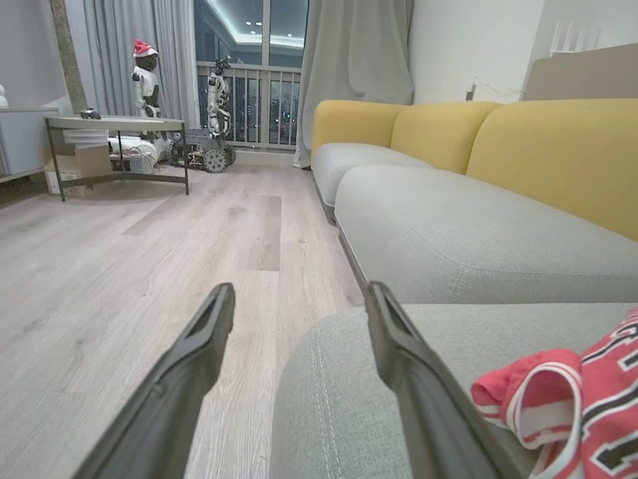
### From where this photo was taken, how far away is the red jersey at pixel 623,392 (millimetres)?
153 mm, roughly.

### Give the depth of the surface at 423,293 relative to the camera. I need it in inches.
25 in.

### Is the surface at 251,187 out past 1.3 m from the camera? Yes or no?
yes

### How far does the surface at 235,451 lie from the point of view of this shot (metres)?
Around 0.58 m.

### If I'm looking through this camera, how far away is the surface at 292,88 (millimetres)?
The camera is 3482 mm from the surface at 292,88.

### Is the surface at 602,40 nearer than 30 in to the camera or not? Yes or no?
no

